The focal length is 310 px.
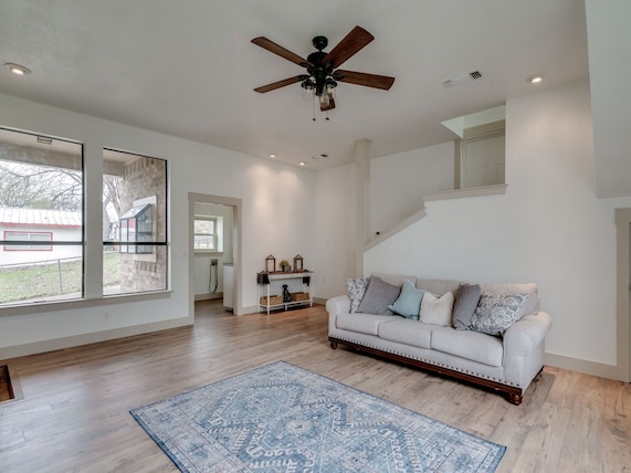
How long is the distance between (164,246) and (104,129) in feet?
6.11

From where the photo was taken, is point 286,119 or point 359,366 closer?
point 359,366

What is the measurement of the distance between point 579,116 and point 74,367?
6.16m

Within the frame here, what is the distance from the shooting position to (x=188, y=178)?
17.5 ft

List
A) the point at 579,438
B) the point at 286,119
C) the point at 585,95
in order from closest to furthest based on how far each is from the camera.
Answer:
the point at 579,438, the point at 585,95, the point at 286,119

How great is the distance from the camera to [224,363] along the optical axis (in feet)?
11.9

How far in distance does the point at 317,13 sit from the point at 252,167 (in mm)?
4099

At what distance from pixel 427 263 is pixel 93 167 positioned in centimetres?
487

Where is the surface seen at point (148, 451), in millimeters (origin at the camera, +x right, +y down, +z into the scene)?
(-1100, 1425, 2103)

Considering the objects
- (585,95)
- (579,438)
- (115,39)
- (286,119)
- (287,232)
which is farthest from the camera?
(287,232)

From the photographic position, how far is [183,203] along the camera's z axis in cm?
527

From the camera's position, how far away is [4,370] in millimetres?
3566

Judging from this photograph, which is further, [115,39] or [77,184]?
[77,184]

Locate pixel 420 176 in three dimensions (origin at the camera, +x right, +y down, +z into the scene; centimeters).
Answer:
(193, -110, 558)

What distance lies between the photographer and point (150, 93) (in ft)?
12.0

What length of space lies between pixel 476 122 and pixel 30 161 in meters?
6.28

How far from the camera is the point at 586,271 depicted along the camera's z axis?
3.20 m

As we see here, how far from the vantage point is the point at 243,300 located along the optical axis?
20.0 ft

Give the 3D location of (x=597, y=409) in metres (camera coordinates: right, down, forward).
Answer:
(2.35, 1.44, 2.48)

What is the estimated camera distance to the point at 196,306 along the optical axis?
6.92 metres

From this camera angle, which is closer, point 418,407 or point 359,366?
point 418,407

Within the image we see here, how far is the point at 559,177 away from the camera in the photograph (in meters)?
3.35

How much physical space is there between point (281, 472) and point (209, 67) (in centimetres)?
341
